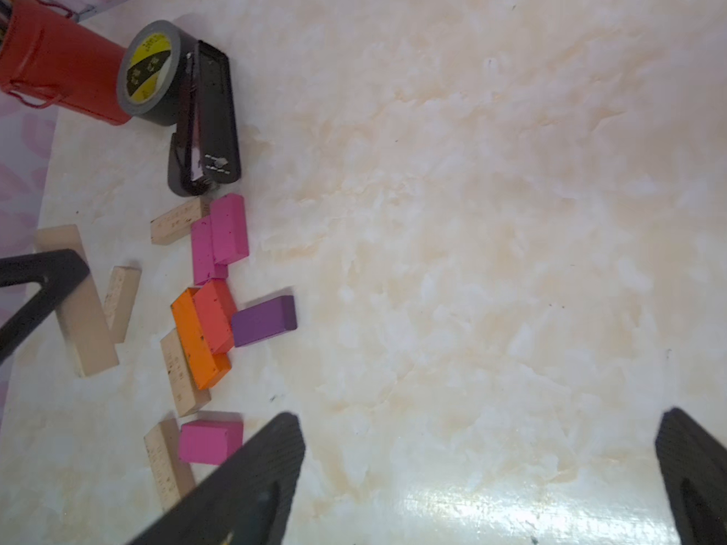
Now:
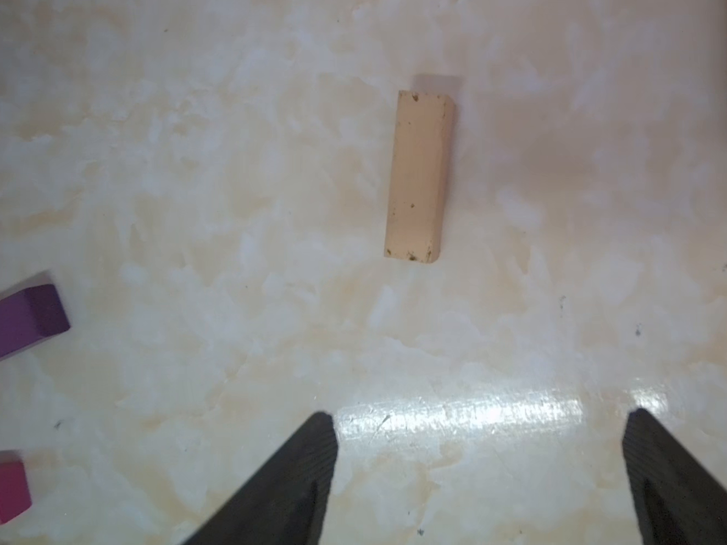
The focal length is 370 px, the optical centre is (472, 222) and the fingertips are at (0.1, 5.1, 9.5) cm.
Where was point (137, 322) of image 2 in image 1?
[342, 329]
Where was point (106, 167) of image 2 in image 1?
[343, 222]
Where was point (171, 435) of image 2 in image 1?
[349, 420]
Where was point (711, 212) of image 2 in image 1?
out of view
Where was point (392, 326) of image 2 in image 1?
[526, 355]
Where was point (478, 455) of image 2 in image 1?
[590, 478]
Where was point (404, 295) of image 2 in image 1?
[538, 332]
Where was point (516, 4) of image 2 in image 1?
[636, 134]
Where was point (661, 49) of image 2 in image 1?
out of view
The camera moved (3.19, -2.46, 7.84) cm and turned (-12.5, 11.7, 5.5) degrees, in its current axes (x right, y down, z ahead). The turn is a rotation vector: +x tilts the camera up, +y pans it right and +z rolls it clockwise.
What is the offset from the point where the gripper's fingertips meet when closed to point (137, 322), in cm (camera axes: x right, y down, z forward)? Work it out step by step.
In image 1: (342, 329)
Lens distortion: small
With the camera's turn undone = (342, 329) rotated by (12.5, -11.7, -5.5) degrees = (265, 267)
Disparity in x = 265 - 137 = 128 px
Pixels from centre = 265 - 472 = -207 px
Depth = (focal length · move right - pixels from centre · move ahead) / disparity = (370 · 3.19 - (-207) · 7.84) / 128 = (1180.3 - (-1622.88)) / 128 = 2803.18 / 128 = 21.9 cm
Right of the camera ≈ -19.9 cm
Down from the camera ≈ 5.6 cm
Offset = (right, down, depth) - fingertips = (-19.9, 5.6, 21.9) - (0.1, 5.1, 9.5) = (-20.0, 0.5, 12.4) cm
Between the fingers? no
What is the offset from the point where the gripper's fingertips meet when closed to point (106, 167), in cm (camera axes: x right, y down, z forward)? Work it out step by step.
In image 1: (343, 222)
Lens distortion: small
With the camera's turn undone = (343, 222) rotated by (12.5, -11.7, -5.5) degrees = (243, 154)
Disparity in x = 243 - 106 = 137 px
Pixels from centre = 243 - 472 = -229 px
Depth = (focal length · move right - pixels from centre · move ahead) / disparity = (370 · 3.19 - (-229) · 7.84) / 137 = (1180.3 - (-1795.36)) / 137 = 2975.66 / 137 = 21.7 cm
Right of the camera ≈ -21.6 cm
Down from the camera ≈ -3.0 cm
Offset = (right, down, depth) - fingertips = (-21.6, -3.0, 21.7) - (0.1, 5.1, 9.5) = (-21.7, -8.1, 12.2) cm
Between the fingers? no
